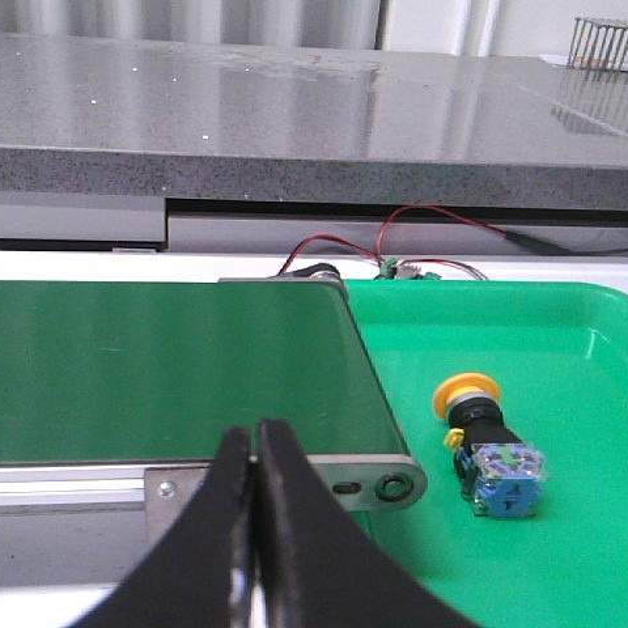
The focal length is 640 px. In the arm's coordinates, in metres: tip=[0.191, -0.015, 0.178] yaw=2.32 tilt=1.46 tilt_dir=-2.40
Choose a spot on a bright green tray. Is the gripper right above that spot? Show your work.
Bright green tray: pixel (595, 355)
Where the gripper would land: below the picture
Error right in the picture ≈ 0.240 m
Error up in the picture ≈ 0.303 m
Picture right, in the arm's axes = (cos(yaw), sin(yaw)) = (cos(2.32), sin(2.32)) = (-0.681, 0.732)
Picture up, in the arm's axes = (-sin(yaw), cos(yaw)) = (-0.732, -0.681)
Move = error right × picture right + error up × picture up = 0.240 × (-0.681, 0.732) + 0.303 × (-0.732, -0.681) = (-0.385, -0.031) m
Target = tip + move = (0.191, -0.015) + (-0.385, -0.031) = (-0.194, -0.046) m
Distance to move = √((-0.385)² + (-0.031)²) = 0.386 m
Lined up (within 0.02 m)? 0.386 ≥ 0.02, so no
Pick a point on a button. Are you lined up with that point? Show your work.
Button: pixel (487, 446)
Where the gripper would land: below the picture
Error right in the picture ≈ 0.116 m
Error up in the picture ≈ 0.168 m
Picture right, in the arm's axes = (cos(yaw), sin(yaw)) = (cos(2.32), sin(2.32)) = (-0.681, 0.732)
Picture up, in the arm's axes = (-sin(yaw), cos(yaw)) = (-0.732, -0.681)
Move = error right × picture right + error up × picture up = 0.116 × (-0.681, 0.732) + 0.168 × (-0.732, -0.681) = (-0.202, -0.029) m
Target = tip + move = (0.191, -0.015) + (-0.202, -0.029) = (-0.011, -0.044) m
Distance to move = √((-0.202)² + (-0.029)²) = 0.204 m
Lined up (within 0.02 m)? 0.204 ≥ 0.02, so no
